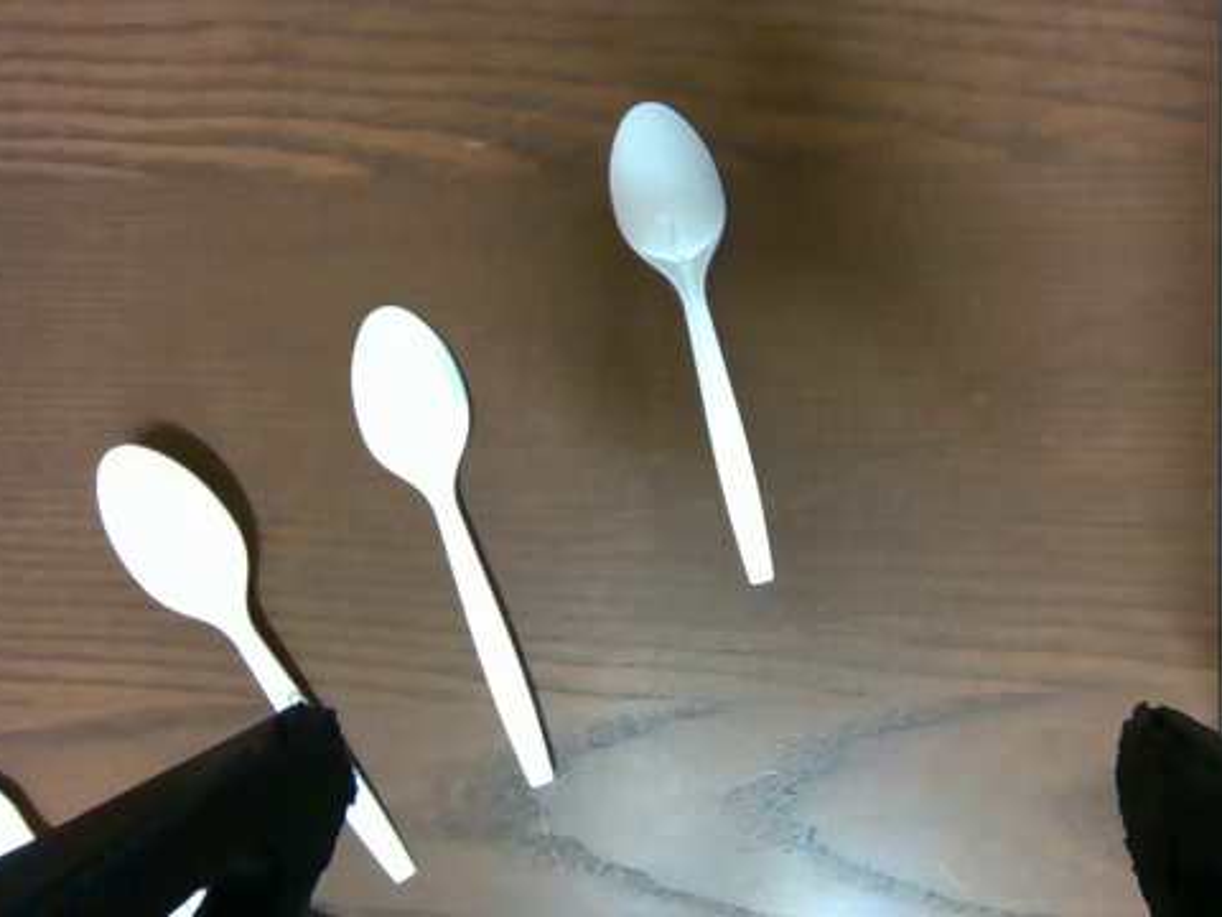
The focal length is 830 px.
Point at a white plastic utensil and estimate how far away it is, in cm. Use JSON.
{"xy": [660, 166], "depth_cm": 28.1}
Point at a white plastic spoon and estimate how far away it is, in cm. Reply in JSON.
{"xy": [169, 523], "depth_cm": 27.0}
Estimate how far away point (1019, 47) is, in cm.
28.5
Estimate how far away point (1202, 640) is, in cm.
27.3
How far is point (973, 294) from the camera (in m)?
0.280
